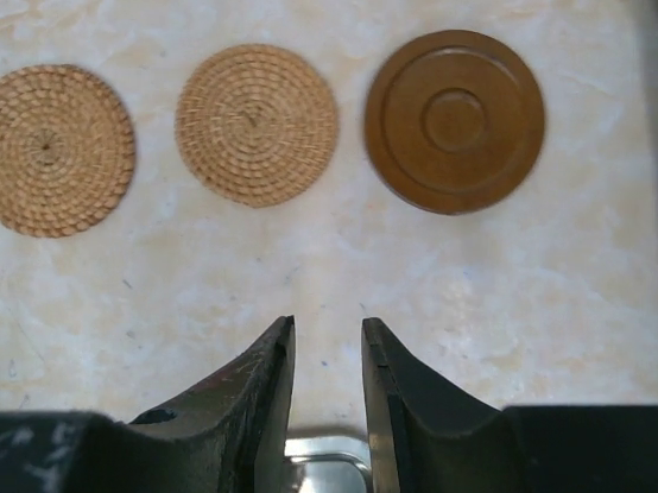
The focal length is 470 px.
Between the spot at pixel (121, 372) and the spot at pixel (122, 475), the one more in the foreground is the spot at pixel (122, 475).
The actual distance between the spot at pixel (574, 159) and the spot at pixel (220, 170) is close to 22 cm.
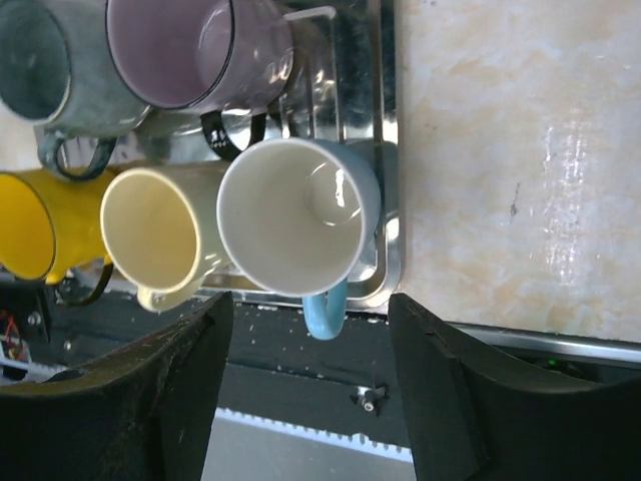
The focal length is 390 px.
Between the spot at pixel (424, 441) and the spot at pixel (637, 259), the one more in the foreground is the spot at pixel (424, 441).
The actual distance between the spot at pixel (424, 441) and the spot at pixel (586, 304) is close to 21 cm.
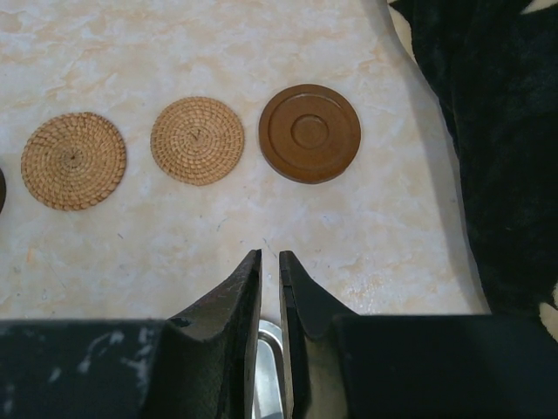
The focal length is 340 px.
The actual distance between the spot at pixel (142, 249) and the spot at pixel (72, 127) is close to 15 cm.
